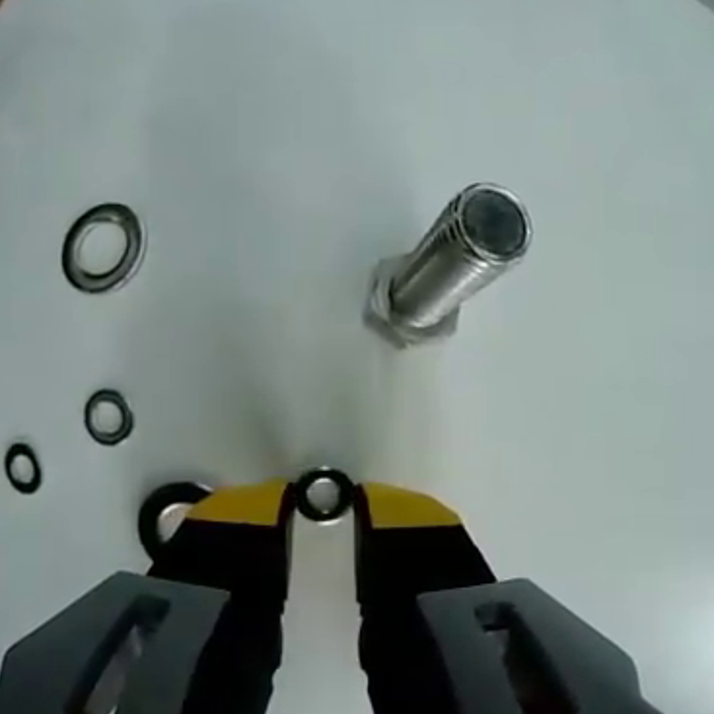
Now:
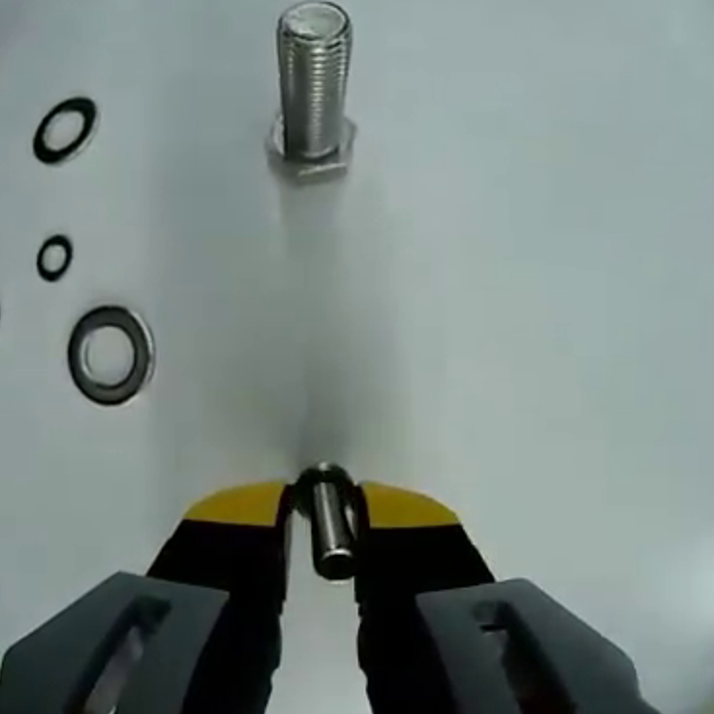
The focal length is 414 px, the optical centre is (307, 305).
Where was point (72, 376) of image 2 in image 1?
[142, 550]
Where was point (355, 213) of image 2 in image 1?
[453, 381]
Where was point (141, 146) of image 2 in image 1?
[204, 286]
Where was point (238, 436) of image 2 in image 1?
[332, 606]
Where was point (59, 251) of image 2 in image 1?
[112, 411]
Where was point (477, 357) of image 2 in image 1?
[554, 510]
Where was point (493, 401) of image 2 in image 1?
[562, 545]
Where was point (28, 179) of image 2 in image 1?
[58, 307]
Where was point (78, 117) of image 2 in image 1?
[117, 232]
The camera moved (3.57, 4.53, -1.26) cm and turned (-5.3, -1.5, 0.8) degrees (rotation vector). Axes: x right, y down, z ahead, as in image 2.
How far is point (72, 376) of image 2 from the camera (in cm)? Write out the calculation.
Same point in image 1: (142, 550)
Lens distortion: too large to triangulate
Estimated depth ≈ 13.4 cm
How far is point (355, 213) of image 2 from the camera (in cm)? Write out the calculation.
Same point in image 1: (453, 381)
Lens distortion: too large to triangulate
Estimated depth ≈ 14.4 cm
